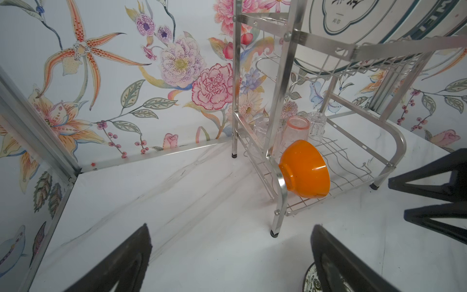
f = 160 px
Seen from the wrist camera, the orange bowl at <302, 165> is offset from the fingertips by 136 mm to the right.
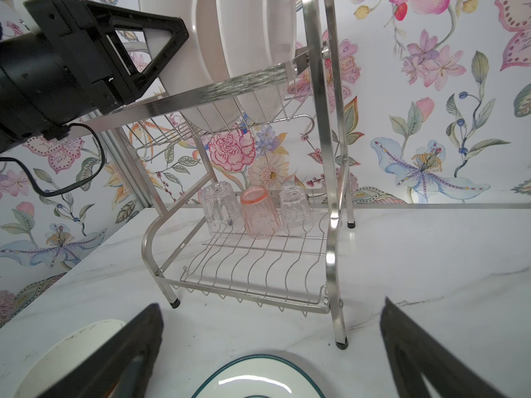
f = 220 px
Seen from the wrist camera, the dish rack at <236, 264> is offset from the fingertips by 65 mm to the left.
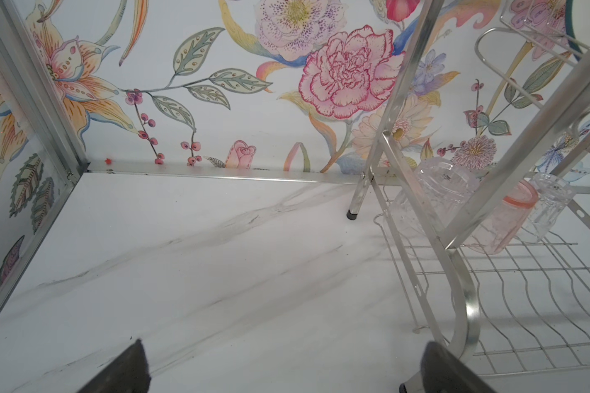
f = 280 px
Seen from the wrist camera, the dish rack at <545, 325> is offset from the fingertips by 342 mm to the right.
